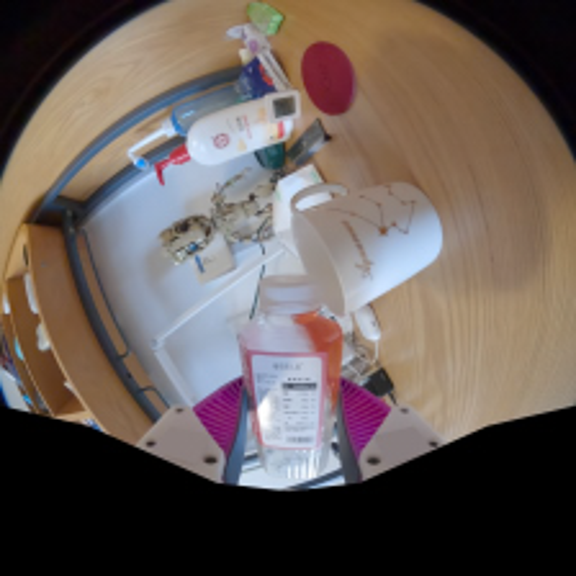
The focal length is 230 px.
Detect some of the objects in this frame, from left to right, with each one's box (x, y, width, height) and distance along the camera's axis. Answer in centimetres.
- white spray bottle: [154, 90, 147, 95]; 22.3 cm
- white box: [273, 165, 59, 92]; 24.2 cm
- white mug: [291, 183, 151, 133]; 11.4 cm
- black power adapter: [363, 368, 33, 36]; 34.1 cm

